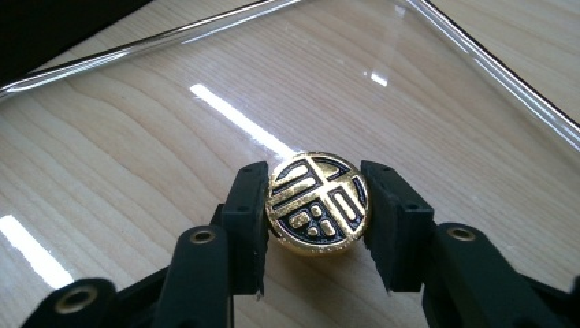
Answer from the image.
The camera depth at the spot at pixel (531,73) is 6.3in.
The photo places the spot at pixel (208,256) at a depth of 2.4in.
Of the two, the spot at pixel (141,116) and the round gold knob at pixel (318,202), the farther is the spot at pixel (141,116).
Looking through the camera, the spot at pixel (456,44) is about 6.6in away.
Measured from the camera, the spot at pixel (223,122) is 5.5in away.
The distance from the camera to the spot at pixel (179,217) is 4.7in.
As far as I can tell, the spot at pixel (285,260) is 4.5in from the camera.
